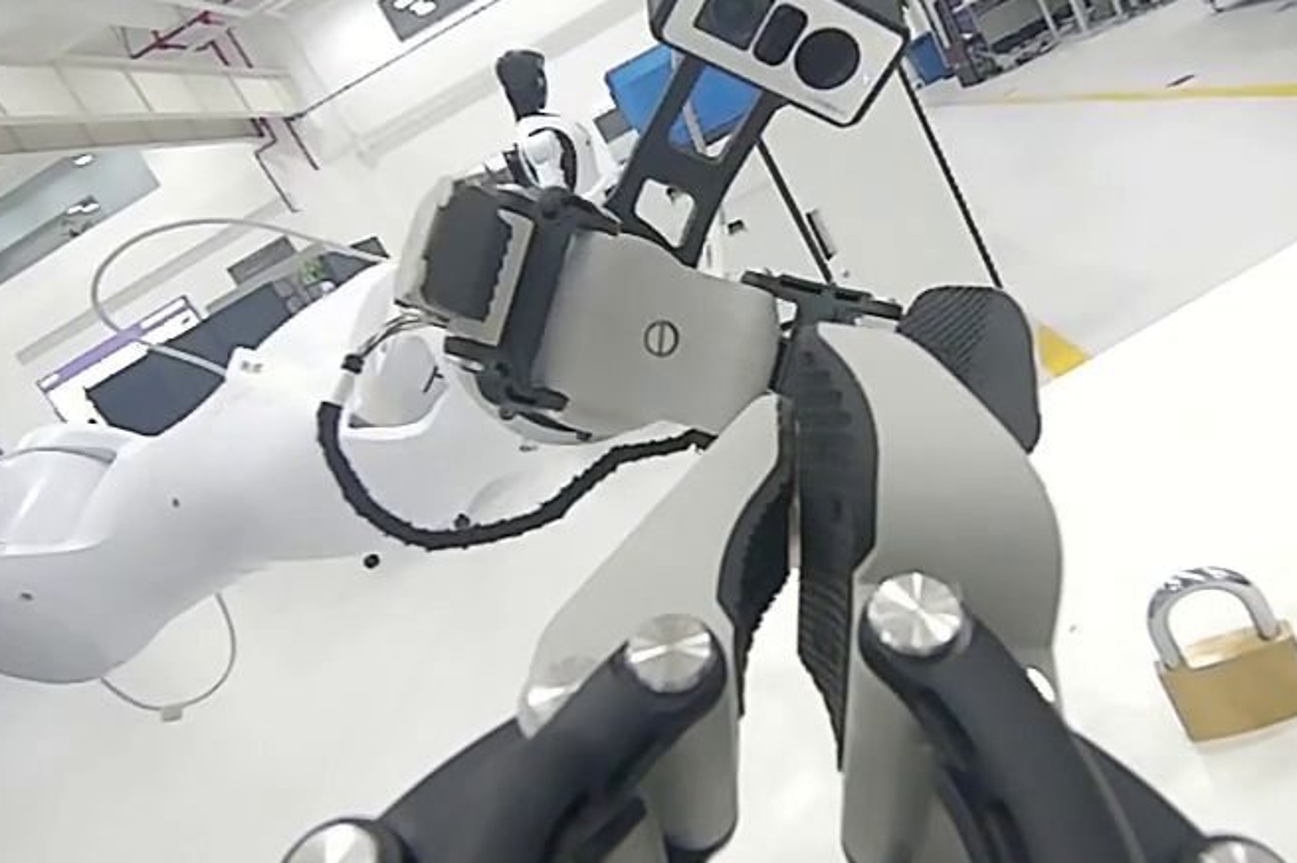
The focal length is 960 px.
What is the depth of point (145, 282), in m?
5.994
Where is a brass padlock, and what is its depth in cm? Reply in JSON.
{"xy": [1232, 681], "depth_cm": 32.0}
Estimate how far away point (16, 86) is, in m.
5.382
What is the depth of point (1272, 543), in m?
0.395
